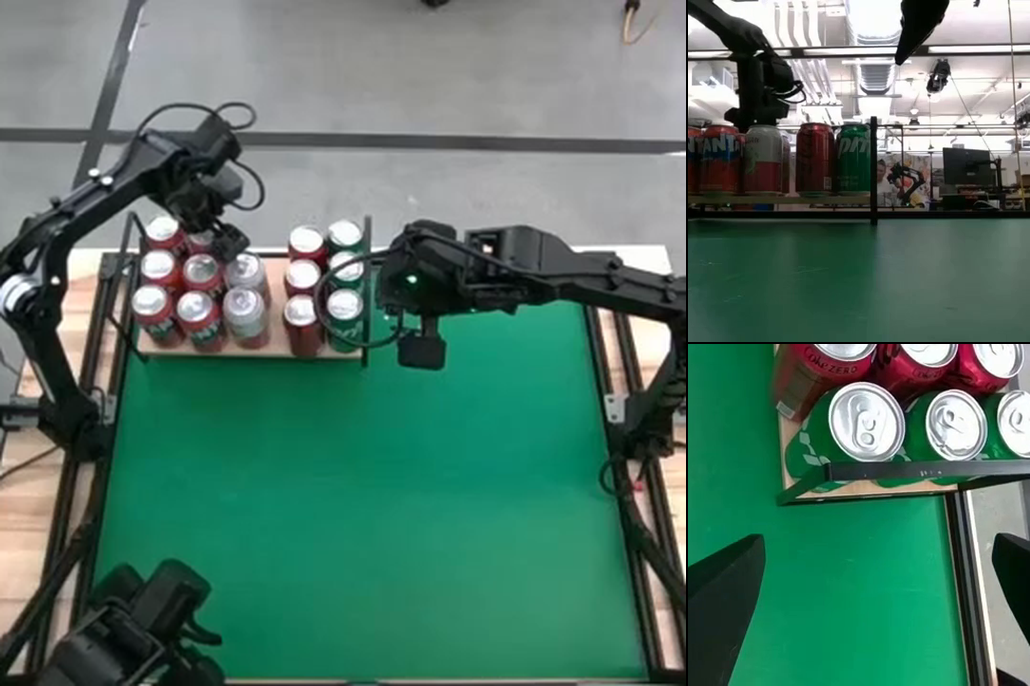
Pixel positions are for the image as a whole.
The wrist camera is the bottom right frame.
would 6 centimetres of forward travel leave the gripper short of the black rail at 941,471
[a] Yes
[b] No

a

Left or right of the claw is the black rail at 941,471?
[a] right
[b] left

a

